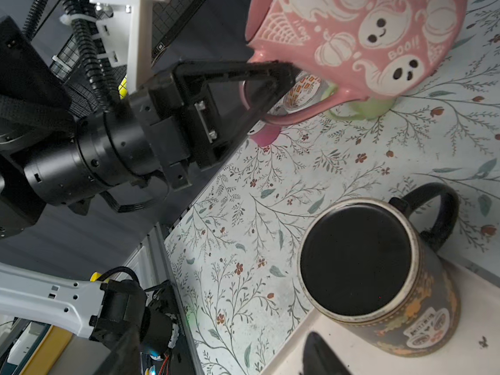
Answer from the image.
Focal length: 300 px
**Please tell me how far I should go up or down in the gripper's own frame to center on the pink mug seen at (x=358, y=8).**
up 9.3cm

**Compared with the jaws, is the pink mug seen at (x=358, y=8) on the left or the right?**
right

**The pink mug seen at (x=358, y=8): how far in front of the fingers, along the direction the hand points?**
12.5cm

